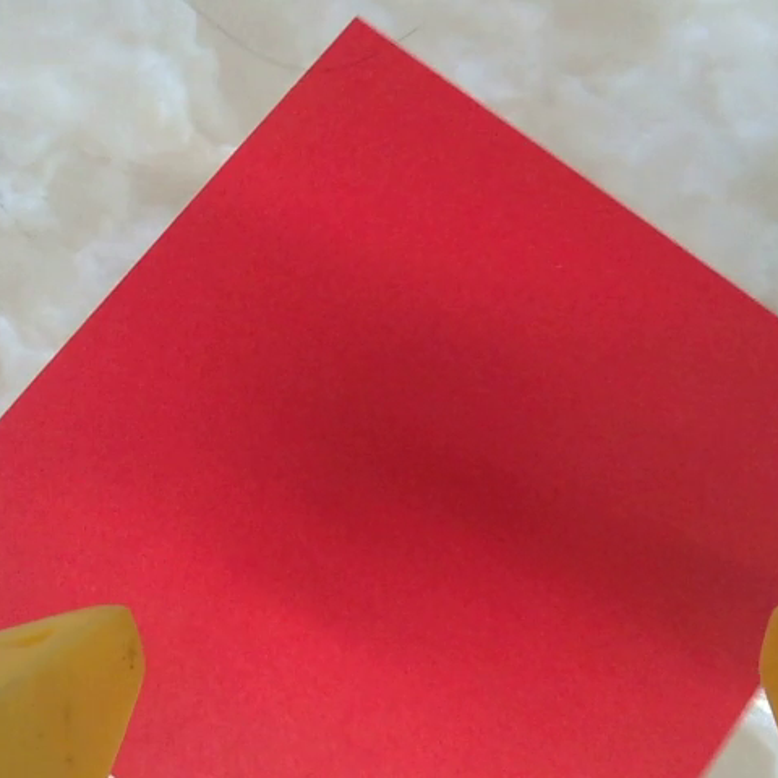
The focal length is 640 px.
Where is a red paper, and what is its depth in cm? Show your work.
Location: (451, 482)
Edges: (105, 301), (719, 742)
Size in pixels = √((719 − 105)² + (742 − 301)²) = 756 px
Real size ≈ 18.9 cm
Depth = focal length × real size ÷ size in pixels = 640 × 18.9 ÷ 756 = 16.0 cm
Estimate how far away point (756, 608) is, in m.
0.158
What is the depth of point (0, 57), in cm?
17.1
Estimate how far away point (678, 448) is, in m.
0.163
